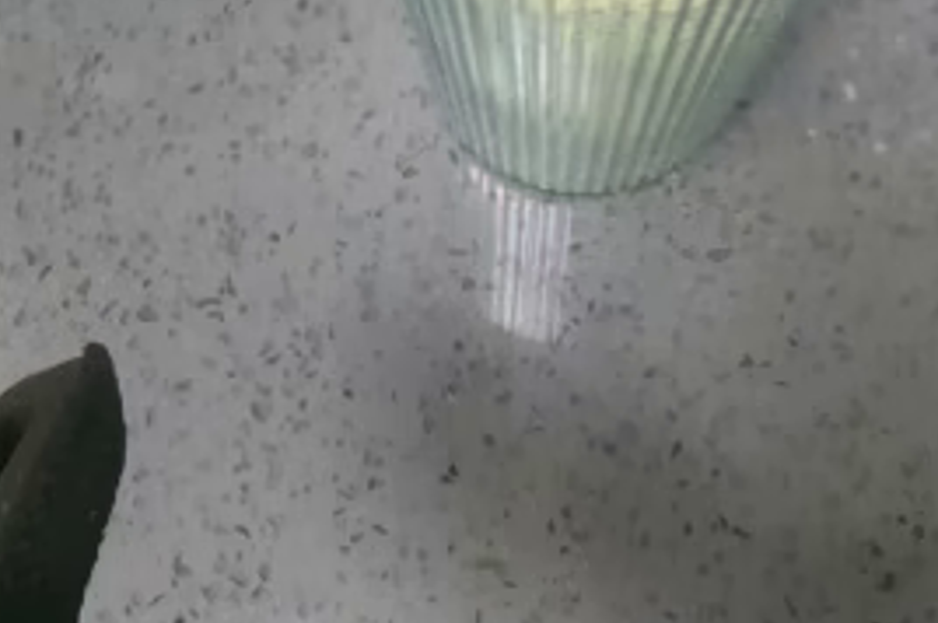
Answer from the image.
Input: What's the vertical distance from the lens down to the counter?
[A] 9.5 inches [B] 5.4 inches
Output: [A] 9.5 inches
